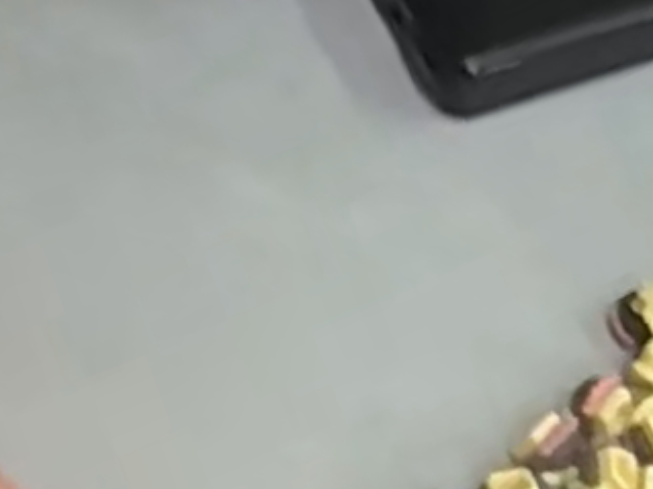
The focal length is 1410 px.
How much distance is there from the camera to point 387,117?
41.3cm

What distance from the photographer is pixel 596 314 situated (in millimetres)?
367

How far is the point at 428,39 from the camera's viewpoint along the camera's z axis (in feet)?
1.321

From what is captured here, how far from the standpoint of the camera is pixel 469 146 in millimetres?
406

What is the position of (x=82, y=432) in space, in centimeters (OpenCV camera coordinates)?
(-6.1, 4.7, 36.0)

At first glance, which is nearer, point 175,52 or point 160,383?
point 160,383

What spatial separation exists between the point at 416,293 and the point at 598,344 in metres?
0.050

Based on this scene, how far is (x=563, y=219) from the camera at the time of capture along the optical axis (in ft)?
1.269

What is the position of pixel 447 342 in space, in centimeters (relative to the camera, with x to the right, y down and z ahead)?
(3.1, 2.6, 36.5)

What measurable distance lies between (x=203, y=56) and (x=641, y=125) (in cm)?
13.2

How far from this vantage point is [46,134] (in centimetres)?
41.1

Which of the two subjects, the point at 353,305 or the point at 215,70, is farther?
the point at 215,70

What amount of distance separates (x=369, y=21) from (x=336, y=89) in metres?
0.026

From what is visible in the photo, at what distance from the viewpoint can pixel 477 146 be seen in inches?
15.99

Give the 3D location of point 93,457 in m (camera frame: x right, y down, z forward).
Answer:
(-0.057, 0.053, 0.355)

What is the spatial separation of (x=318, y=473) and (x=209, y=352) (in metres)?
0.047

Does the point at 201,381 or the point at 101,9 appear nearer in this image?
the point at 201,381

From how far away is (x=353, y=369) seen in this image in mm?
361

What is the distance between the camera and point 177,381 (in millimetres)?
366

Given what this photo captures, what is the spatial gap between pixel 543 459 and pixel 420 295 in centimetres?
6.2

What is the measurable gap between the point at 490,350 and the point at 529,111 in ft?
0.276
